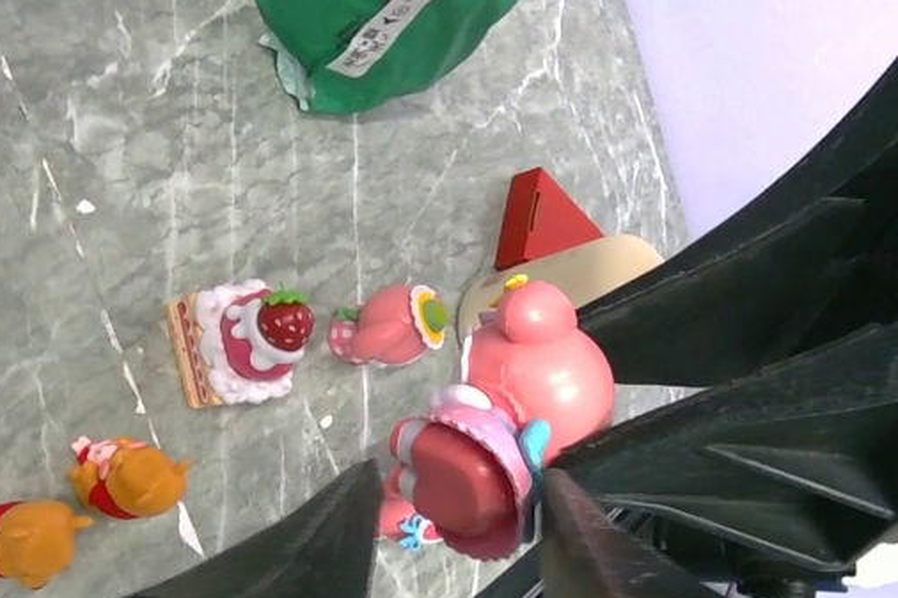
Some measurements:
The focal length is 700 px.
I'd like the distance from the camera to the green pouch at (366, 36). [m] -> ~0.323 m
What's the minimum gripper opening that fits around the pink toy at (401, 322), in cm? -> ~3.6 cm
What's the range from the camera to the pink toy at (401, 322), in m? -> ~0.332 m
